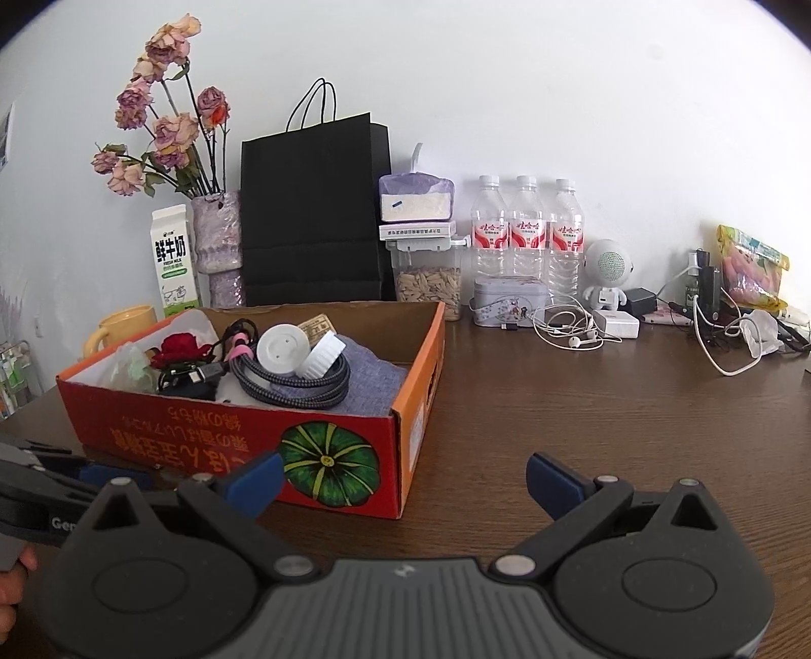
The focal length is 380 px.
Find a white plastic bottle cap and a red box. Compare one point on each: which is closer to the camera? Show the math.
White plastic bottle cap: at (330, 346), depth ≈ 24.9 cm
Red box: at (181, 433), depth ≈ 20.4 cm
Comparison: 20.4 < 24.9
Closer to the camera: red box
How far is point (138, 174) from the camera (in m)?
0.477
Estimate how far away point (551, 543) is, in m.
0.061
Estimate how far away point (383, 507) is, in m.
0.195
